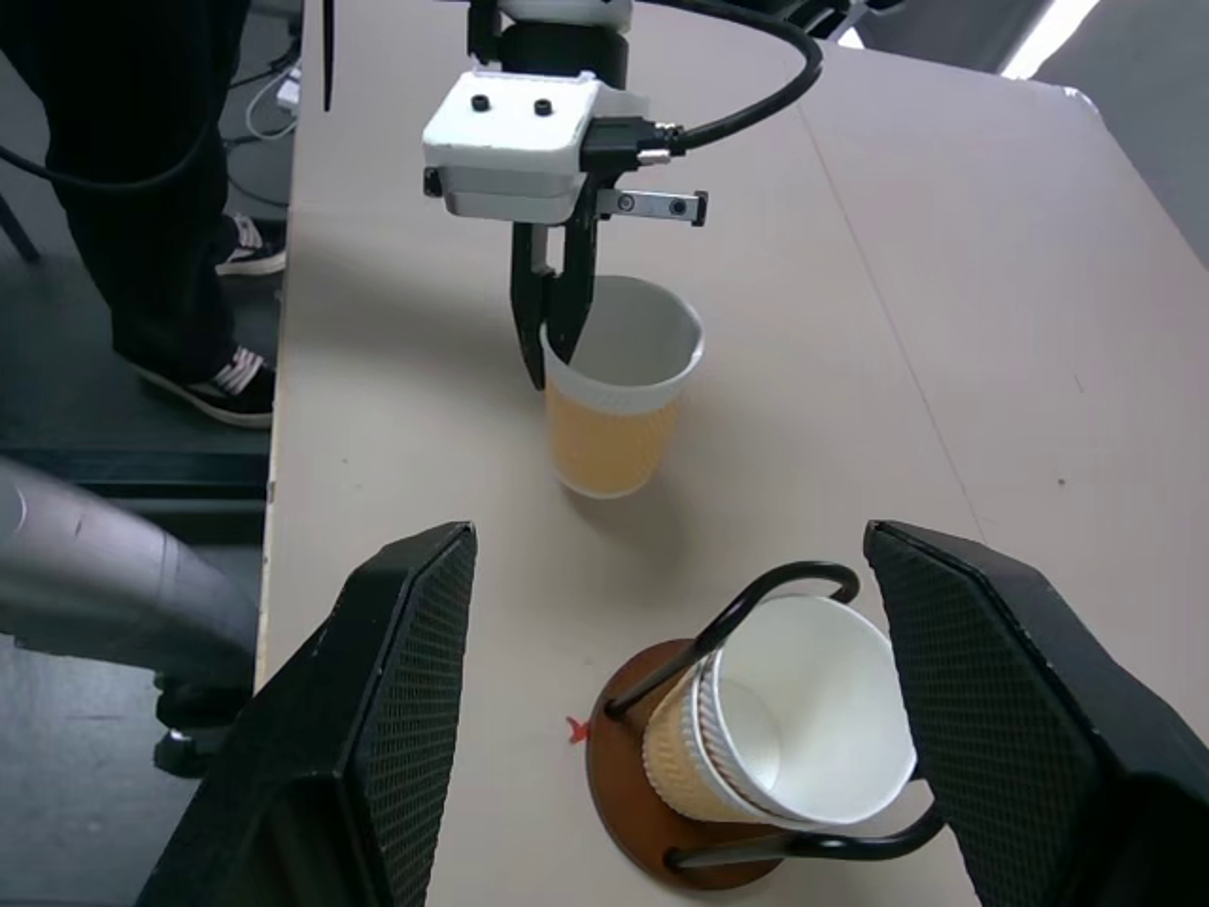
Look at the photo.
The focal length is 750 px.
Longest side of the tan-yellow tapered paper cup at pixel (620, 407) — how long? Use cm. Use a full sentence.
Tip to tip, the tan-yellow tapered paper cup at pixel (620, 407) measures about 10.7 cm.
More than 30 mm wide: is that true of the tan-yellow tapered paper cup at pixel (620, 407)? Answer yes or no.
yes
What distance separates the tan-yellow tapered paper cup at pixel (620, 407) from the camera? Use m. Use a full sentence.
The camera sees the tan-yellow tapered paper cup at pixel (620, 407) at a depth of 0.317 m.
